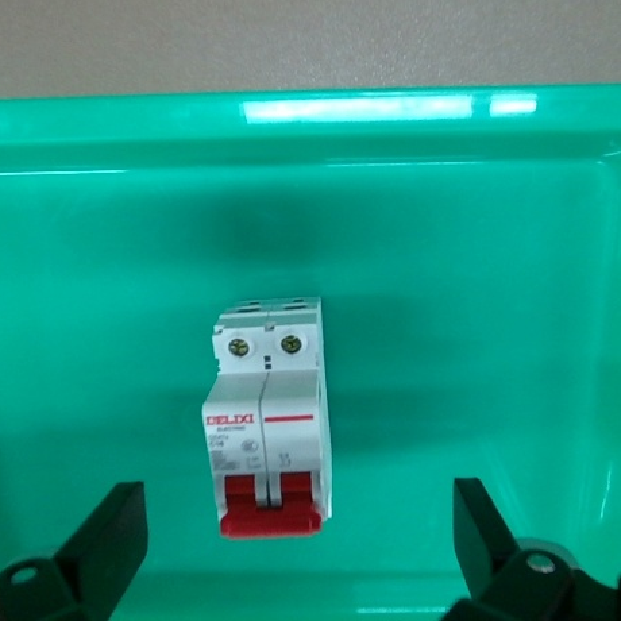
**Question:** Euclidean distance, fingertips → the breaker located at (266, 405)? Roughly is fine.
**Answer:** 3 centimeters

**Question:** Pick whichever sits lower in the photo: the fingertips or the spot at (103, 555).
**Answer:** The spot at (103, 555)

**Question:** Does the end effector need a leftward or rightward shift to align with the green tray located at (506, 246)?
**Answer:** Right

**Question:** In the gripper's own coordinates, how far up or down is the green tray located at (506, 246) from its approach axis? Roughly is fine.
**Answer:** Up by 8 centimeters

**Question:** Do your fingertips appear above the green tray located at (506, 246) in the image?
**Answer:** No

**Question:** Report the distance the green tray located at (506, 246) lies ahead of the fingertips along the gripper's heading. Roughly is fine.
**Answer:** 5 centimeters

